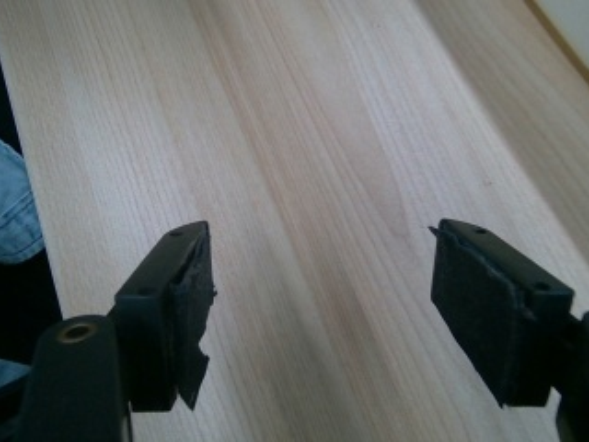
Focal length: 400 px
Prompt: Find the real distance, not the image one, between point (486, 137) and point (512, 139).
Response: approximately 1.0 cm

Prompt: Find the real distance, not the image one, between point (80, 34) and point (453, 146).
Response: approximately 16.3 cm

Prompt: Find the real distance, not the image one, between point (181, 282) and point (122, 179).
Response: approximately 9.2 cm

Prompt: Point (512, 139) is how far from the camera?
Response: approximately 15.4 cm

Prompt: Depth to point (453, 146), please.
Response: approximately 15.3 cm

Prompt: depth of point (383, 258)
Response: approximately 14.1 cm

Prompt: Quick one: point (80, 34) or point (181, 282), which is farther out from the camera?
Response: point (80, 34)

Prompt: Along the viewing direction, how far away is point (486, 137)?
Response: approximately 15.4 cm

